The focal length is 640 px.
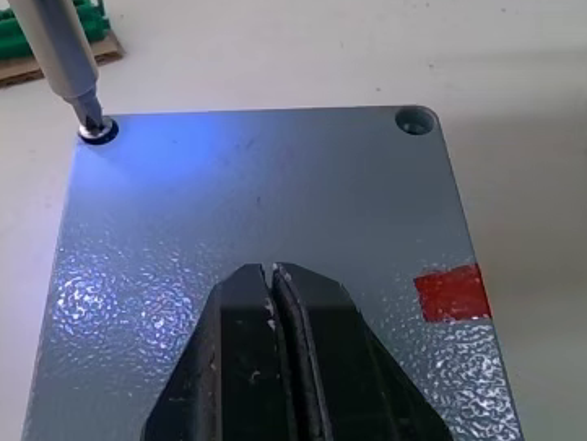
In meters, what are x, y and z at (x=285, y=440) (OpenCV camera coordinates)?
(-0.001, 0.022, 0.063)

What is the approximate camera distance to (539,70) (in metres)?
0.225

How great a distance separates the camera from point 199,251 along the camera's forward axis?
0.111 metres

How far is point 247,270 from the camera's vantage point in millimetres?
101

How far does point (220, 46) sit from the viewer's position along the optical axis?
22.2cm

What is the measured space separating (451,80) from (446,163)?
0.340 ft

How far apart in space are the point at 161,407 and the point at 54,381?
0.119 feet

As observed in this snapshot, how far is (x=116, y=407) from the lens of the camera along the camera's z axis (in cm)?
9.5

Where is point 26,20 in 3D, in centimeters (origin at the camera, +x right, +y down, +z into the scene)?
(-4.1, -3.1, 9.5)

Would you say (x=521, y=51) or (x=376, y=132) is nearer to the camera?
(x=376, y=132)

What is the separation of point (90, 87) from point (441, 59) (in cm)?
14.8

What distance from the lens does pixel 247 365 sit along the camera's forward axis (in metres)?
0.071

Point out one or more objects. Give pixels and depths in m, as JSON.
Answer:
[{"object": "grey lid", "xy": [257, 202], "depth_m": 0.117}]

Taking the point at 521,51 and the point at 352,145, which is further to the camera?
the point at 521,51

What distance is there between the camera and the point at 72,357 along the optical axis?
0.099 metres

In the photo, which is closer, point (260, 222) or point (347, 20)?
point (260, 222)

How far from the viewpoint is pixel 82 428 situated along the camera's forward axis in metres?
0.092

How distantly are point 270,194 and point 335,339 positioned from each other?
47mm
